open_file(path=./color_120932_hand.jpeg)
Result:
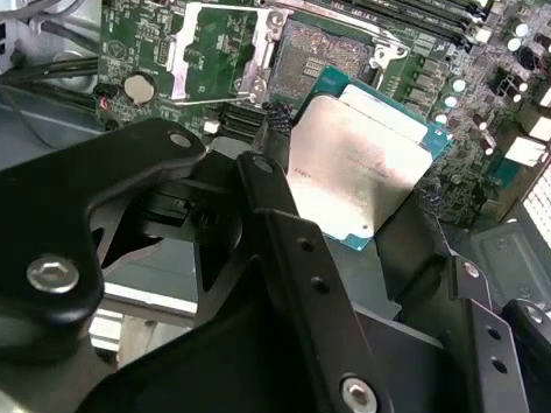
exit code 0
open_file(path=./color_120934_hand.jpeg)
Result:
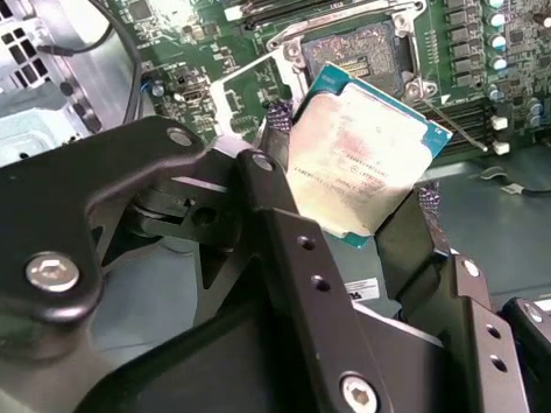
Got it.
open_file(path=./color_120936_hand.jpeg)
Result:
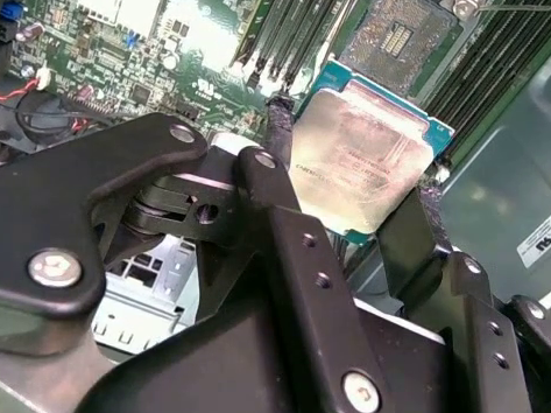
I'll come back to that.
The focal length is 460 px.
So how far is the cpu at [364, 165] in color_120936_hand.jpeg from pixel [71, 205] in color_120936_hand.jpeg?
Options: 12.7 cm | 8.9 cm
8.9 cm
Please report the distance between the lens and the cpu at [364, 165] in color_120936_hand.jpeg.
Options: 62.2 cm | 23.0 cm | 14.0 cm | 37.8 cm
14.0 cm
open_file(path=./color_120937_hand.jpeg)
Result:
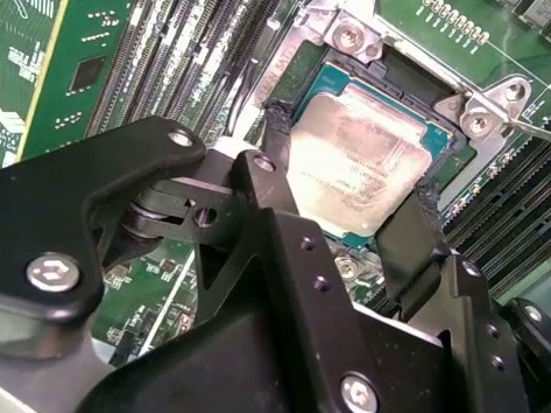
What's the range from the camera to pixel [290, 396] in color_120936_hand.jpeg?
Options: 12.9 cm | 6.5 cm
6.5 cm
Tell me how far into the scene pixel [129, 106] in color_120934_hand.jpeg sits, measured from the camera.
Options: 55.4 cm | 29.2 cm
29.2 cm
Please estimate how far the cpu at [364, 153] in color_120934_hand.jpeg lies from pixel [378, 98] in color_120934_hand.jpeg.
1.7 cm.
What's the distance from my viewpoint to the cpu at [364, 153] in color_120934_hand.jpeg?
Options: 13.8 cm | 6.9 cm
13.8 cm
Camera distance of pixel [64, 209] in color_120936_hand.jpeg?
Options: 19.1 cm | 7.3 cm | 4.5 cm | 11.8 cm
7.3 cm
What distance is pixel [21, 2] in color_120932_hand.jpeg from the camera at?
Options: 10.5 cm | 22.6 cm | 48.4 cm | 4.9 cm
22.6 cm
